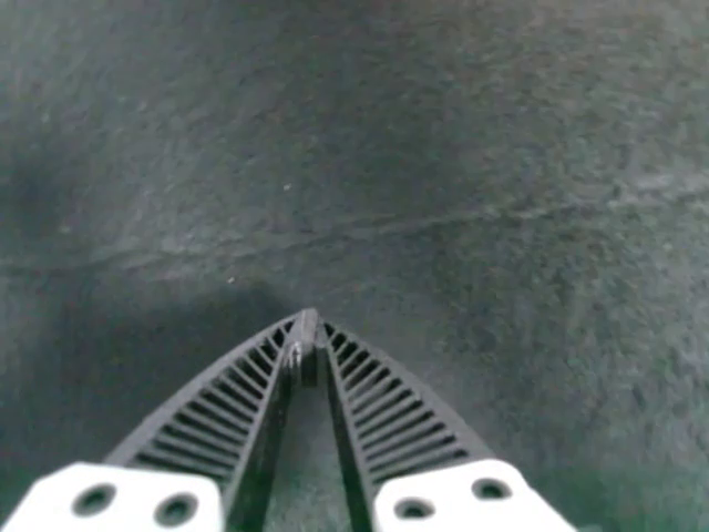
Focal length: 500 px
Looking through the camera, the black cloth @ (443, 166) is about 0.161 m away.
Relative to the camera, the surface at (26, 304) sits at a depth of 0.155 m.
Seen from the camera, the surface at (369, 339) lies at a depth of 0.149 m.
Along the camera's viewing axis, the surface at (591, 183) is 0.158 m out.
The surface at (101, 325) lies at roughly 0.153 m from the camera.
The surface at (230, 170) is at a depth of 0.163 m.
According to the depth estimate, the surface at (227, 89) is 0.169 m from the camera.
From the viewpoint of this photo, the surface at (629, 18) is 0.171 m away.
